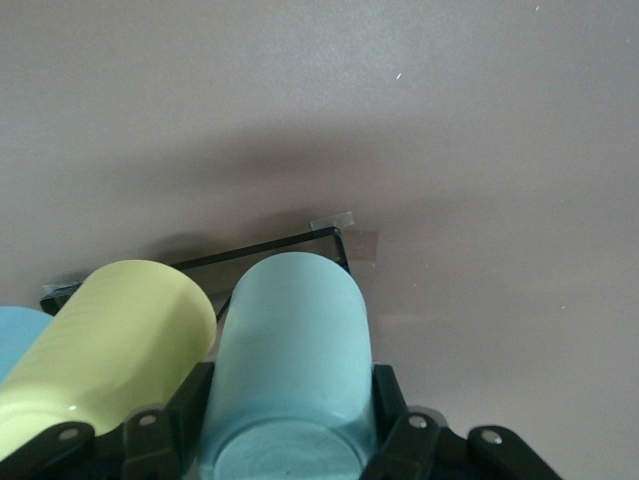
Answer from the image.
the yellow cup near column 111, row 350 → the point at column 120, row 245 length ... 0.149 m
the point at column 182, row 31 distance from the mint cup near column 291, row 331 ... 0.195 m
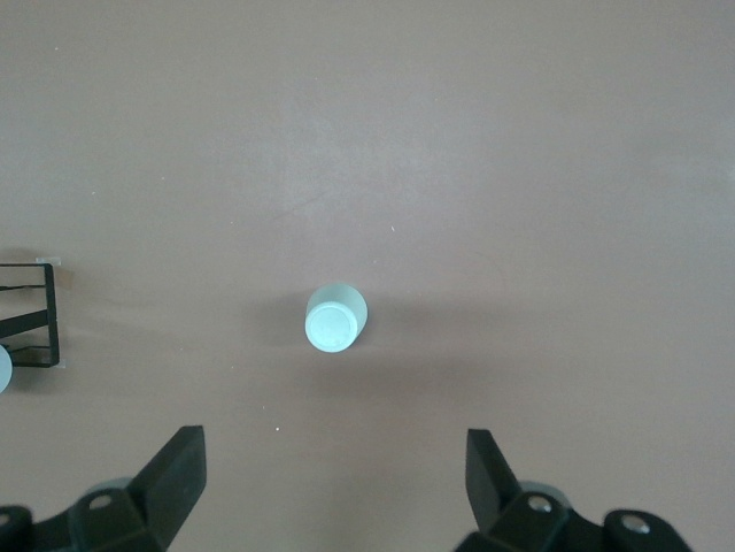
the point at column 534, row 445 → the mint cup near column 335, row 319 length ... 0.326 m
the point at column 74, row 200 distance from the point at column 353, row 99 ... 0.365 m
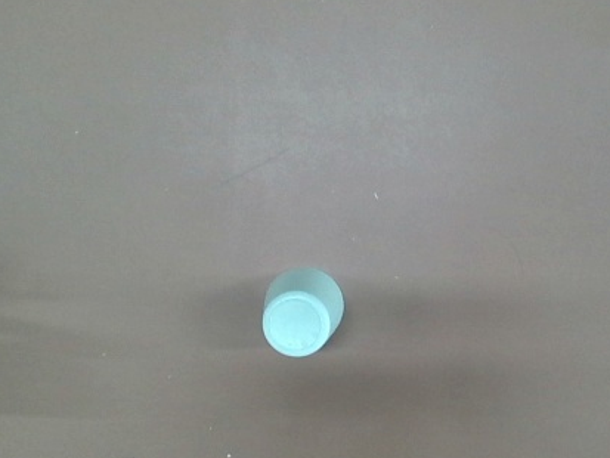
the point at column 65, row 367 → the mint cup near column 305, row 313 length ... 0.270 m
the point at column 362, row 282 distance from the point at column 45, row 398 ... 0.339 m
